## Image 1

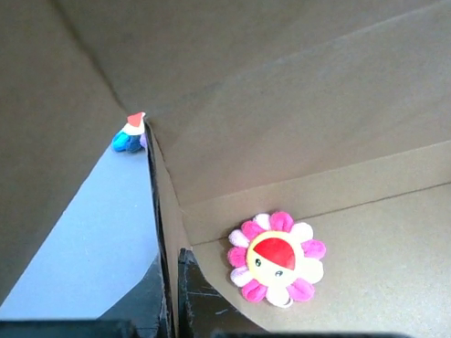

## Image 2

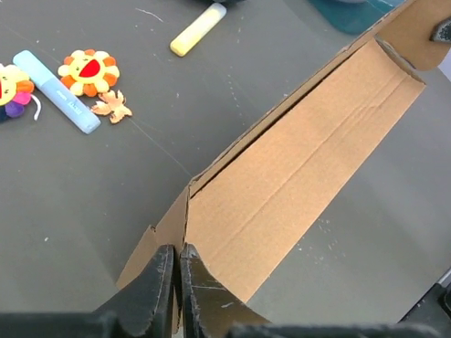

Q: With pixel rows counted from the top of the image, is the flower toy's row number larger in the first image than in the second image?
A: yes
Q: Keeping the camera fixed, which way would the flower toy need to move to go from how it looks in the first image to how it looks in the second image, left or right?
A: left
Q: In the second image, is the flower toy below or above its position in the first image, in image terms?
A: above
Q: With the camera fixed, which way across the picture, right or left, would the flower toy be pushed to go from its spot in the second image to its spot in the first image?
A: right
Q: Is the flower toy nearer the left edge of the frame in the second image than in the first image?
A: yes
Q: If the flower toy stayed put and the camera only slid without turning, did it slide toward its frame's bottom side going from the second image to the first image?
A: no
